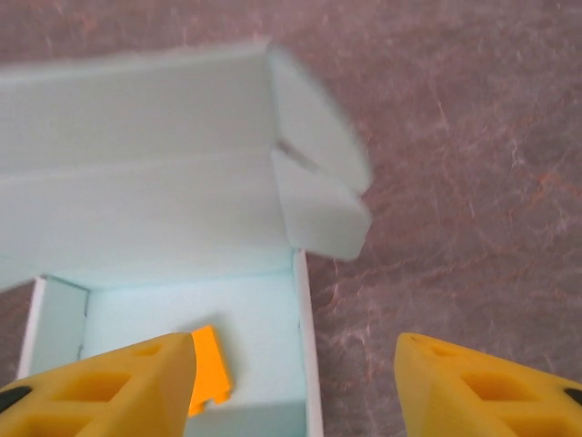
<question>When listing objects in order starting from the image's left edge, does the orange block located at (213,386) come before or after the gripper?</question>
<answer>before</answer>
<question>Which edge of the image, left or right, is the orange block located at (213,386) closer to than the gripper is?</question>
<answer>left</answer>
